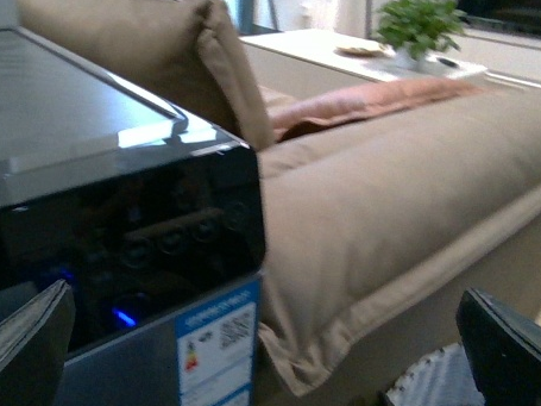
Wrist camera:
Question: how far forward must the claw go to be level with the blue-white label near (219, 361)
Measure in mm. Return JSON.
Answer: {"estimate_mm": 169}

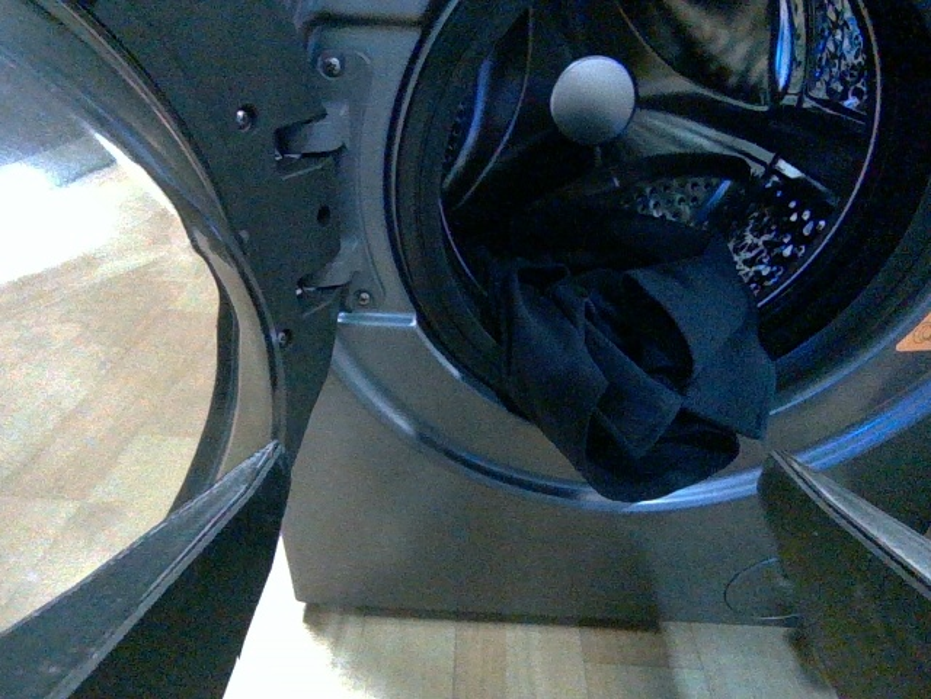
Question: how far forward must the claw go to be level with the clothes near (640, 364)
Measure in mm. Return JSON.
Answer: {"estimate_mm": 277}

